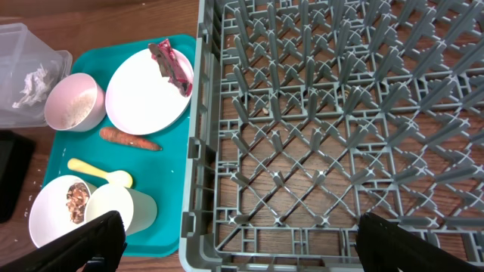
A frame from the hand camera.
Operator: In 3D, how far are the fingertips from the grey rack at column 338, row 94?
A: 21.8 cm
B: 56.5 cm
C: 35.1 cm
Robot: C
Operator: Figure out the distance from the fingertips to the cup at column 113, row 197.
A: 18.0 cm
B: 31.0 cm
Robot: B
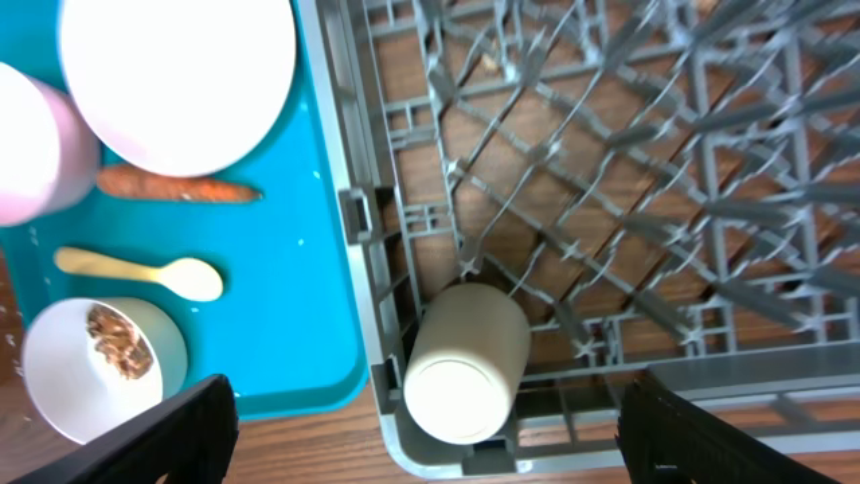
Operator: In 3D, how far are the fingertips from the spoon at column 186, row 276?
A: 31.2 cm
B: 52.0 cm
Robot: A
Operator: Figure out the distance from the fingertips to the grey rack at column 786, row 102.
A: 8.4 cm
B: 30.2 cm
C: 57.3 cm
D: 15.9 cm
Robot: B
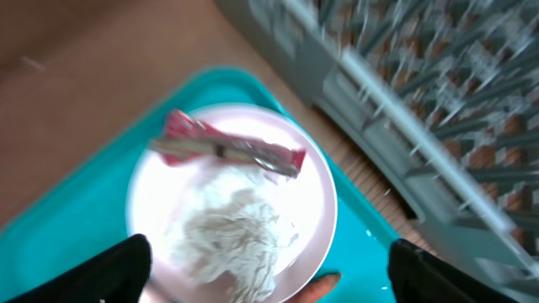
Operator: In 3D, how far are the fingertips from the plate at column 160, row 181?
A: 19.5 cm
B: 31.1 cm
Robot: A
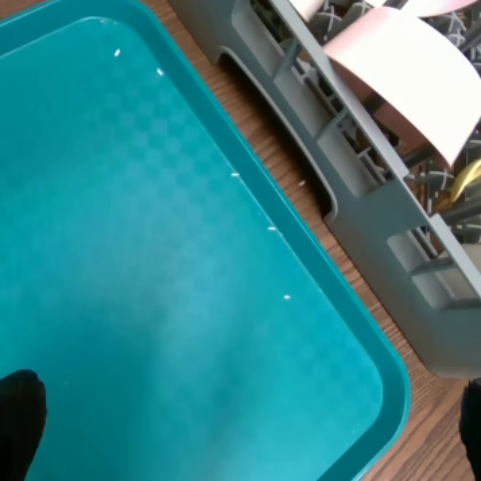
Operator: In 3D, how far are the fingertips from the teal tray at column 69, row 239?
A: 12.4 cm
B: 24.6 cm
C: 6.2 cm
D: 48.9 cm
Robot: B
